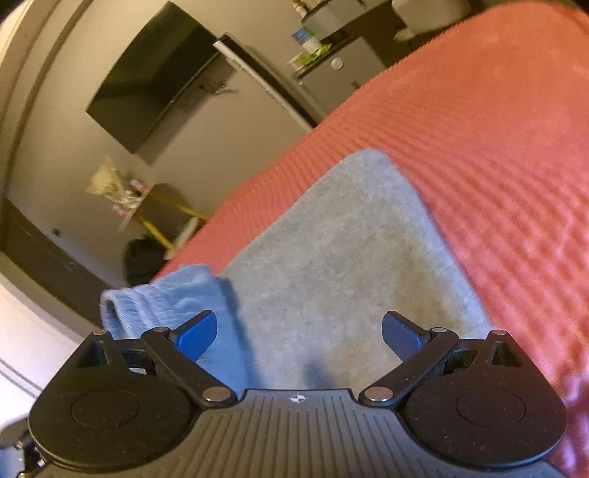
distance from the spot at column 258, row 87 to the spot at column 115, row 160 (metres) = 1.293
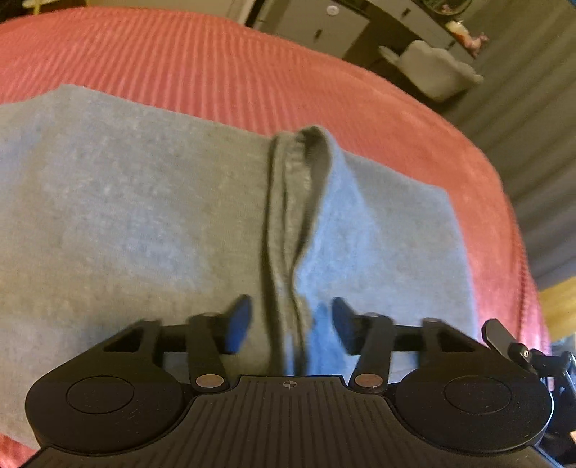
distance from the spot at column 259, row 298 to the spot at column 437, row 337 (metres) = 0.100
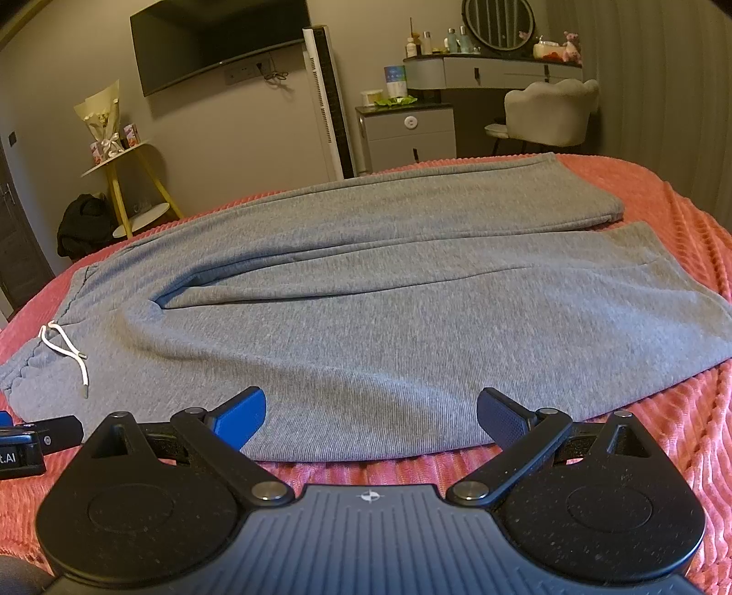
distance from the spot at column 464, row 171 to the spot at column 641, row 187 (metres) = 0.376
